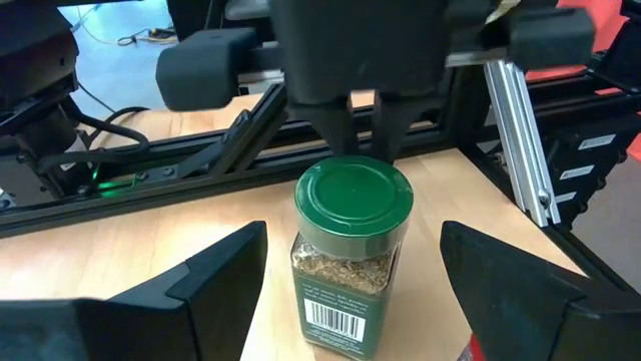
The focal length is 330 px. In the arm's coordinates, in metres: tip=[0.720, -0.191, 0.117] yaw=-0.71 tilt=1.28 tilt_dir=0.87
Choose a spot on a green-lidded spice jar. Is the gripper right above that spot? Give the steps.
Green-lidded spice jar: at (353, 250)
Going straight down, the gripper lands at: (352, 250)
Error right in the image ≈ 0.000 m
Error up in the image ≈ 0.000 m
Image right, in the arm's axes = (cos(yaw), sin(yaw)) = (cos(-0.71), sin(-0.71)) = (0.758, -0.652)
Image up, in the arm's axes = (-sin(yaw), cos(yaw)) = (0.652, 0.758)
Move = error right × image right + error up × image up = 0.000 × (0.758, -0.652) + 0.000 × (0.652, 0.758) = (0.000, 0.000) m
Goal = tip + move = (0.720, -0.191) + (0.000, 0.000) = (0.720, -0.191) m
Length of the move = √(0.000² + 0.000²) = 0.000 m
Lined up (within 0.02 m)? 0.000 < 0.02, so yes
